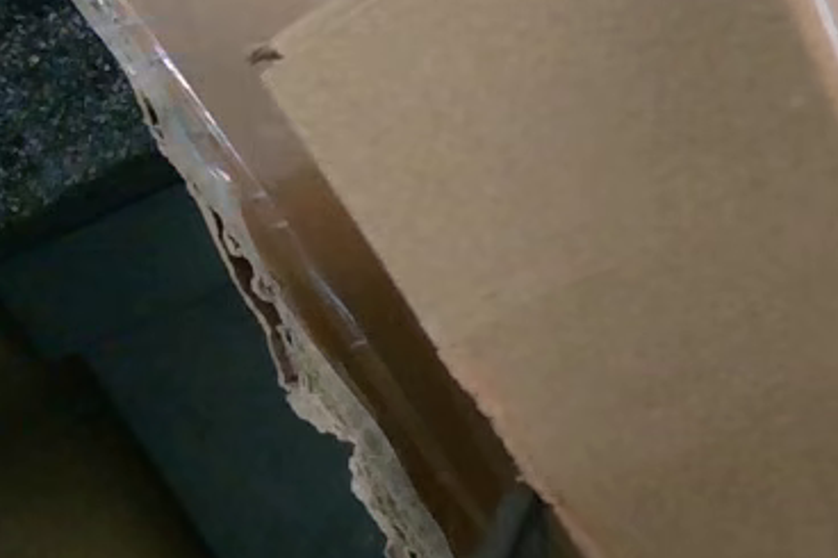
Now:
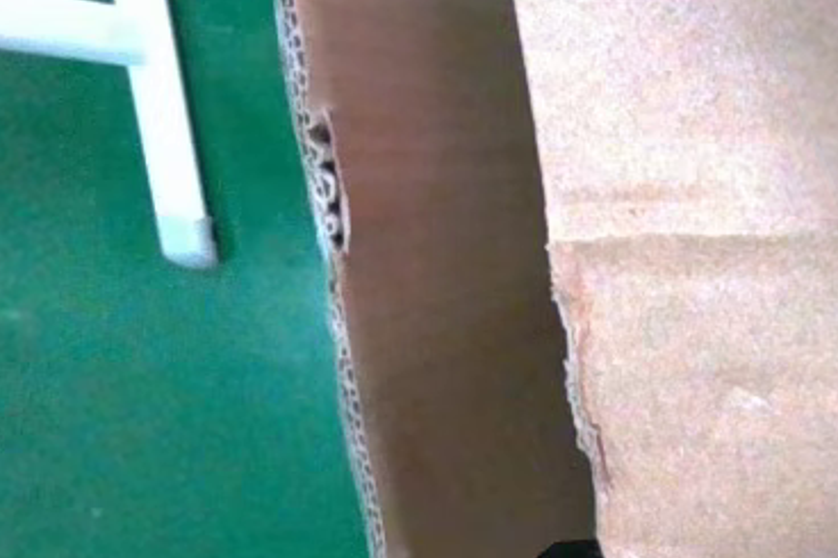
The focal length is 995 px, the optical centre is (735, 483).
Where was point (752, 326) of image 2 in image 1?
moved
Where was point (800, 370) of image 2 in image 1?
moved
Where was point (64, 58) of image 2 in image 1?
out of view
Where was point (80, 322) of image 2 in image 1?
out of view
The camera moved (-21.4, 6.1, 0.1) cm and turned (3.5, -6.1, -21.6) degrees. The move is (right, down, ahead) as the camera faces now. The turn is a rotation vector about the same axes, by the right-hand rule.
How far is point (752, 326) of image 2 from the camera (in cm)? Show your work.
Match in image 1: it moved, so can't triangulate
Depth by eye ≈ 11.2 cm
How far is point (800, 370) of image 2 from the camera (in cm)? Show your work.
Match in image 1: it moved, so can't triangulate
Depth by eye ≈ 11.3 cm
